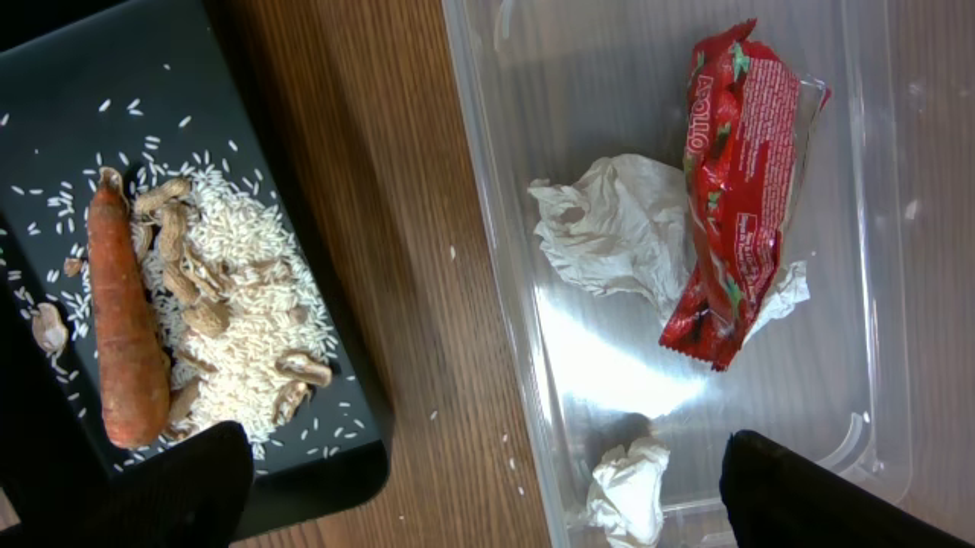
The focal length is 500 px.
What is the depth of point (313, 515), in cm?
23.5
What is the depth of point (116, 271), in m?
0.235
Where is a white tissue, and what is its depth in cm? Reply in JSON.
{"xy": [625, 510], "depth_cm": 23.9}
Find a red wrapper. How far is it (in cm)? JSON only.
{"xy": [753, 107], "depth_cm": 19.3}
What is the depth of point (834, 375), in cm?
25.7
